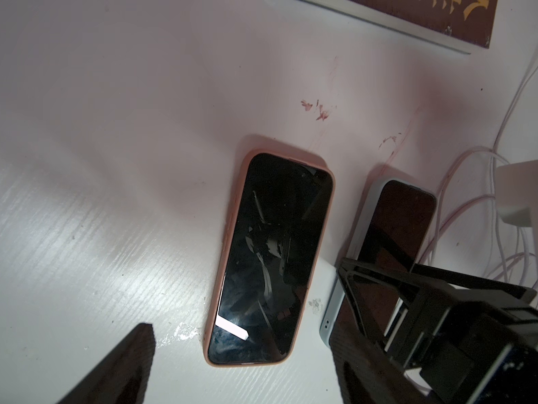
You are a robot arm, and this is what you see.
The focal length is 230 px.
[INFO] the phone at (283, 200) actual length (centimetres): 15.2
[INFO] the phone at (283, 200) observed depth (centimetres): 16.5
